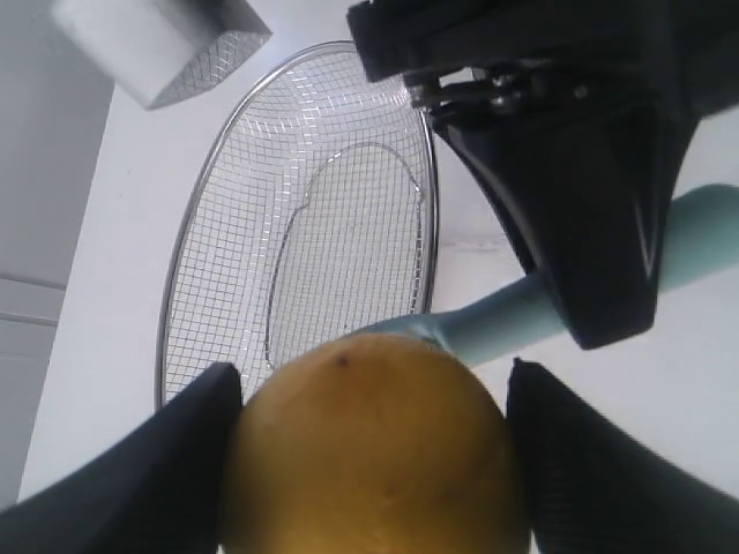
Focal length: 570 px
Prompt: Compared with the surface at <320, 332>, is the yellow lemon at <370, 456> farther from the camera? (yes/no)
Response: No.

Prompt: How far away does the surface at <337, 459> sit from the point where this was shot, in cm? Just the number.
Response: 8.6

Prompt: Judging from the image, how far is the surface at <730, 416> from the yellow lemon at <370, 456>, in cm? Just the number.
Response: 23.1

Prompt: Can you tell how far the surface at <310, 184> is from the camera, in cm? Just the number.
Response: 42.9

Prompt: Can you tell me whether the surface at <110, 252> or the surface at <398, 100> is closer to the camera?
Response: surface at <398, 100>

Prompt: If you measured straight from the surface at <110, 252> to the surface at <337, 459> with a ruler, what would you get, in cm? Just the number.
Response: 55.4

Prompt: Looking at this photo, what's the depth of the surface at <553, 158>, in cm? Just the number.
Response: 11.7

